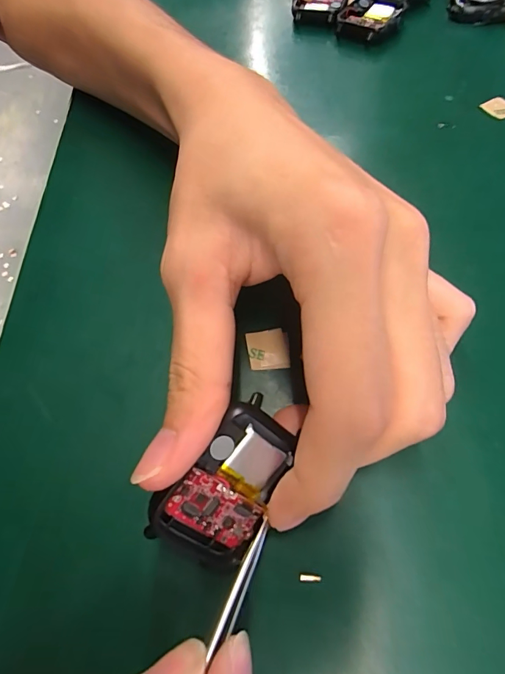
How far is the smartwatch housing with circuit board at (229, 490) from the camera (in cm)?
12.0
